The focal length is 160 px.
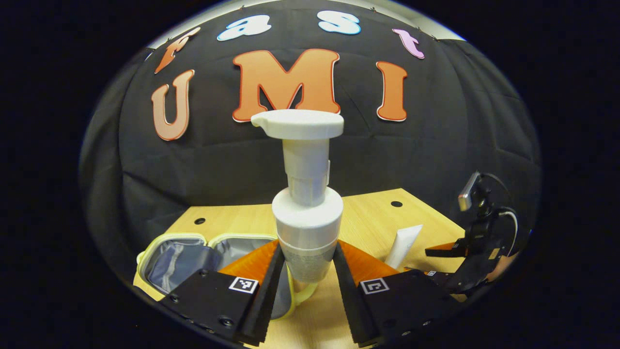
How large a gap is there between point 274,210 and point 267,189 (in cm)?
55.3

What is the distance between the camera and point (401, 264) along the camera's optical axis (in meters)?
0.302

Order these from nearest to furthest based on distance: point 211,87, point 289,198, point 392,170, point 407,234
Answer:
point 289,198 → point 407,234 → point 211,87 → point 392,170

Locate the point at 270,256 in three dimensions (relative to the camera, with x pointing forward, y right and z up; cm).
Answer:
(11.0, -3.3, -7.4)

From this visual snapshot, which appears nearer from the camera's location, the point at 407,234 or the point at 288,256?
the point at 288,256

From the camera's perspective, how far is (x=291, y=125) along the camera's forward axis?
60 mm

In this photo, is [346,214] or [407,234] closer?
[407,234]

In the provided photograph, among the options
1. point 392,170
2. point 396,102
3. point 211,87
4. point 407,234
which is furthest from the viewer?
point 392,170

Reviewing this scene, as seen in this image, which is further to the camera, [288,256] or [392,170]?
[392,170]

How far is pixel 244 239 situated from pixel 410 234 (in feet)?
1.350

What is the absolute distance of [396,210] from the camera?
54.5 cm

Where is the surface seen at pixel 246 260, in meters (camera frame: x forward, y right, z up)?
(0.099, -0.050, -0.075)

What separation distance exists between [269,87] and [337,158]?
1.255ft

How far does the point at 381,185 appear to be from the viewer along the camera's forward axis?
0.685 meters

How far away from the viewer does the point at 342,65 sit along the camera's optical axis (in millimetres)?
408

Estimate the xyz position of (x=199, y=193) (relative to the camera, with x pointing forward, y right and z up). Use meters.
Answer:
(0.589, -0.516, -0.087)

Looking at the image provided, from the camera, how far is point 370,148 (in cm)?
58.5

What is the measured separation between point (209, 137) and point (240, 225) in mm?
395

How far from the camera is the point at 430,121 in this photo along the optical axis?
0.559 m

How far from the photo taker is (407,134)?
58.0cm

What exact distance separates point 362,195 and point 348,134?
31.8cm

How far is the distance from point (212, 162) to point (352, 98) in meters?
0.592

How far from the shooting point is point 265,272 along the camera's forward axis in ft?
0.282
